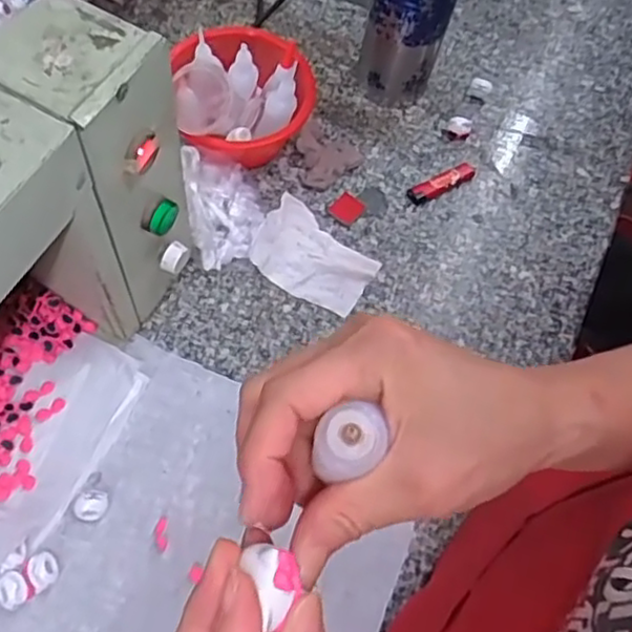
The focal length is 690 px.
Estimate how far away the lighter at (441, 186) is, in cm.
71.6
